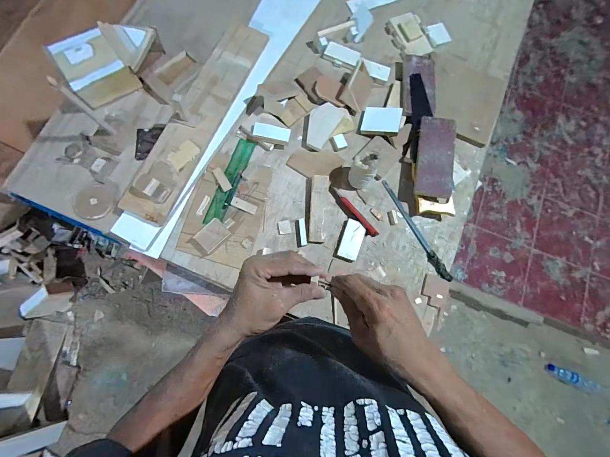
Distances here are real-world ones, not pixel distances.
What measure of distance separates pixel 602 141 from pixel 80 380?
9.498 feet

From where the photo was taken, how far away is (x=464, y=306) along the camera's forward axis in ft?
4.485

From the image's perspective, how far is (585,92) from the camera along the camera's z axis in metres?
1.484

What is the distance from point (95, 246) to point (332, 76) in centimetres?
132.6

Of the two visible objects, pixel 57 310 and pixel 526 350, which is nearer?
pixel 57 310

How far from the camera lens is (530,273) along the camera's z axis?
52.20 inches

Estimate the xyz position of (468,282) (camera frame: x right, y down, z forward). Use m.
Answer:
(0.803, 0.265, 1.320)

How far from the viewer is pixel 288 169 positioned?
2.386 feet

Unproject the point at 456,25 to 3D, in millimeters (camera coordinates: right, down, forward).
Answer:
(475, -637, 846)

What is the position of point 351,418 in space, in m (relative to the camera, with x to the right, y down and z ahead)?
(0.043, 0.175, 0.248)

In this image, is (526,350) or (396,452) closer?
(396,452)

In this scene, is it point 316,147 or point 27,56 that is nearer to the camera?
point 316,147

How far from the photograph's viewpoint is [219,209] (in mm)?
691

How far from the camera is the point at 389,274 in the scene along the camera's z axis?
0.698 meters

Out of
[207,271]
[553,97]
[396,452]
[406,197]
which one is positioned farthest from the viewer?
[553,97]

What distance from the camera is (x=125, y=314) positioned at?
1.286m

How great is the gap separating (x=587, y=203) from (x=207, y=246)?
1.850m

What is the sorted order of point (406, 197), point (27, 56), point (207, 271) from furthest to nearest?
point (27, 56) → point (406, 197) → point (207, 271)

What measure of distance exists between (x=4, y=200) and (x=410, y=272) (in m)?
1.457

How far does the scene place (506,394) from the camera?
1323mm

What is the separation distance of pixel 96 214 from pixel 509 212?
5.556 feet

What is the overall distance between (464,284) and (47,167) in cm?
163.3

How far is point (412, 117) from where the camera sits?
755mm
